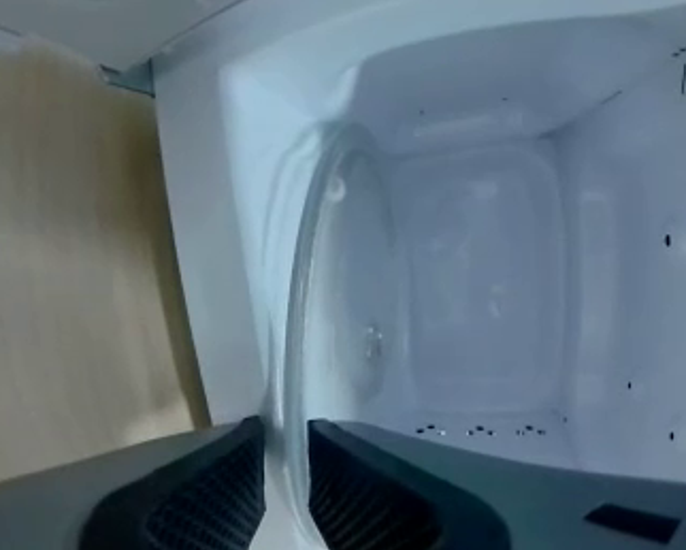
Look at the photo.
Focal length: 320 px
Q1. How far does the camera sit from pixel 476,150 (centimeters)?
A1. 28.4 cm.

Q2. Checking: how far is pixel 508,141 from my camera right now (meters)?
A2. 0.273 m.

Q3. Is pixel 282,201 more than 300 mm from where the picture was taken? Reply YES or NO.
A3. NO.

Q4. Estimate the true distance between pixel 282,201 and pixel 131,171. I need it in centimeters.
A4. 6.0 cm.

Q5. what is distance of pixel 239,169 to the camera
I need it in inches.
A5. 3.5 in.

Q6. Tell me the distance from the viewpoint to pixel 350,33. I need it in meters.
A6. 0.079 m.

